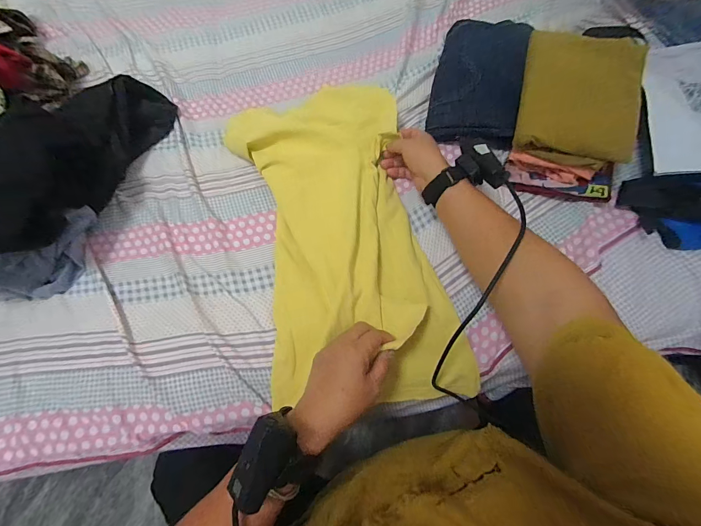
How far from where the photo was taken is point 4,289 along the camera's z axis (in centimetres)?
45.3

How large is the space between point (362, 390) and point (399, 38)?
0.67 metres

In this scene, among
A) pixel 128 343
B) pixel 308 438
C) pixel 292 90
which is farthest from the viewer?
pixel 292 90

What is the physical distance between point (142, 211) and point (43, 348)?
0.747 ft

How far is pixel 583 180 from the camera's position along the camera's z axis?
462mm

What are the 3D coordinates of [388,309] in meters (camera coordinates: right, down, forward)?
(0.050, 0.062, 0.427)

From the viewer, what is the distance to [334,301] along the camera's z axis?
16.53 inches

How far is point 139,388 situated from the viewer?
40.6cm

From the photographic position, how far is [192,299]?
1.462ft

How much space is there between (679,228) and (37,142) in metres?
0.87

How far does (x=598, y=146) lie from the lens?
429 mm

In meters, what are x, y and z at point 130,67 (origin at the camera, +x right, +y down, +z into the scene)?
(-0.440, -0.391, 0.647)

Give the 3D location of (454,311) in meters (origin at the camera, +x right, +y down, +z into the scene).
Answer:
(0.139, 0.064, 0.428)

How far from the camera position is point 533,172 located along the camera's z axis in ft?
1.59

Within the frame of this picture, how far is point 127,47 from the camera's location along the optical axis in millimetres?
666

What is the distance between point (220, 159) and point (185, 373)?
35.5cm

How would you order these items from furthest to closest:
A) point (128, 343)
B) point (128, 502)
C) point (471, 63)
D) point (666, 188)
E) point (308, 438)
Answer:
point (128, 502) → point (471, 63) → point (666, 188) → point (128, 343) → point (308, 438)

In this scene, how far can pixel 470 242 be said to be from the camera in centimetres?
37.0

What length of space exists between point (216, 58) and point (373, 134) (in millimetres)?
411

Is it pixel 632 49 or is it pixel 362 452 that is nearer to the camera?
pixel 632 49

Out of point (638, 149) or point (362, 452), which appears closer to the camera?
point (638, 149)

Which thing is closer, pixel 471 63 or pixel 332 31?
pixel 471 63

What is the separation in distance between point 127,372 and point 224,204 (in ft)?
0.89
